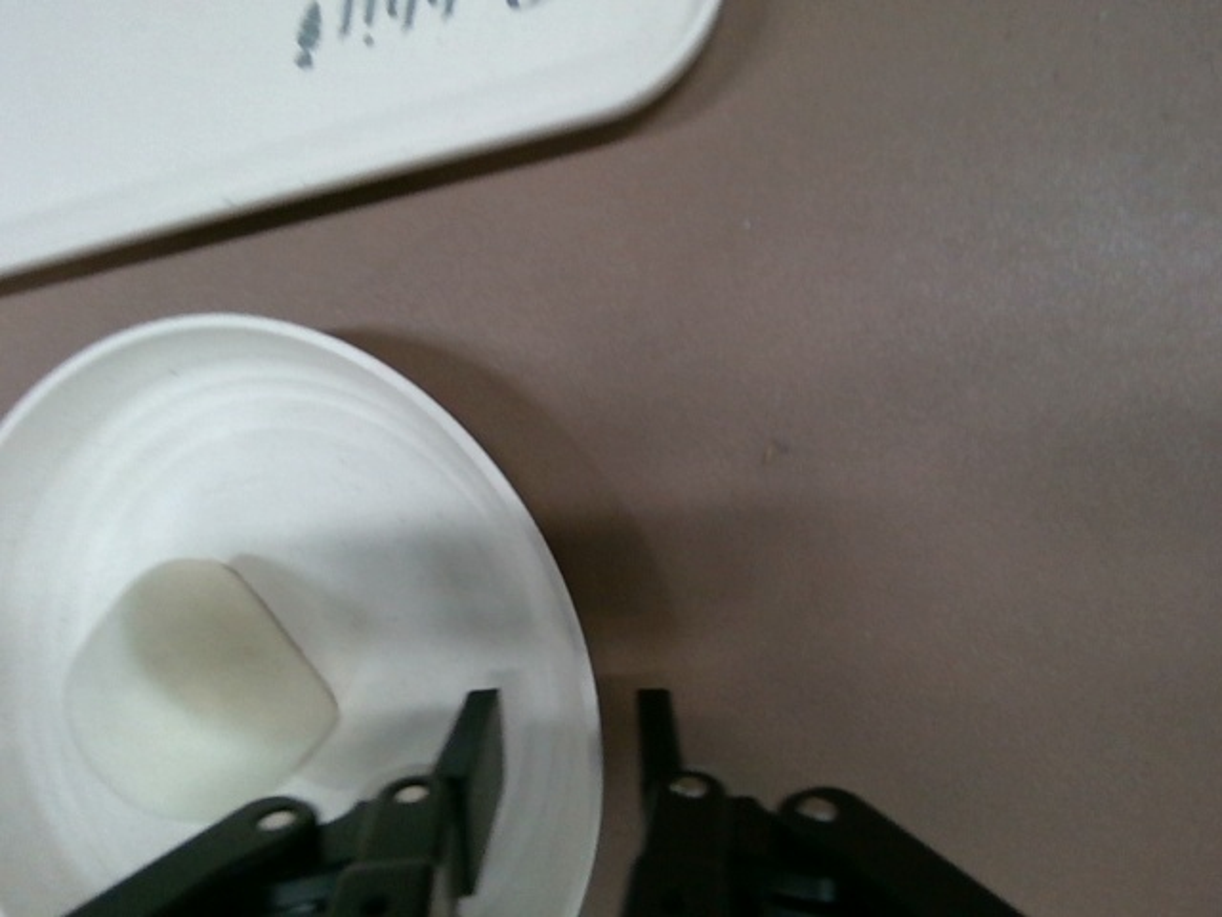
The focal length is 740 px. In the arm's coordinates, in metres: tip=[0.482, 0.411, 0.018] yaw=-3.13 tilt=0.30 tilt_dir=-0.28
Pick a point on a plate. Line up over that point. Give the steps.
Plate: at (239, 440)
Spot straight below the gripper: (583, 712)
Error right in the picture ≈ -0.099 m
Error up in the picture ≈ 0.066 m
Picture right, in the arm's axes = (cos(yaw), sin(yaw)) = (cos(-3.13), sin(-3.13)) = (-1.000, -0.012)
Picture up, in the arm's axes = (-sin(yaw), cos(yaw)) = (0.012, -1.000)
Move = error right × picture right + error up × picture up = -0.099 × (-1.000, -0.012) + 0.066 × (0.012, -1.000) = (0.100, -0.065) m
New position = tip + move = (0.482, 0.411) + (0.100, -0.065) = (0.582, 0.346) m
Distance to move = √(0.100² + (-0.065)²) = 0.119 m
Lined up before moving (within 0.02 m)? 0.119 ≥ 0.02, so no
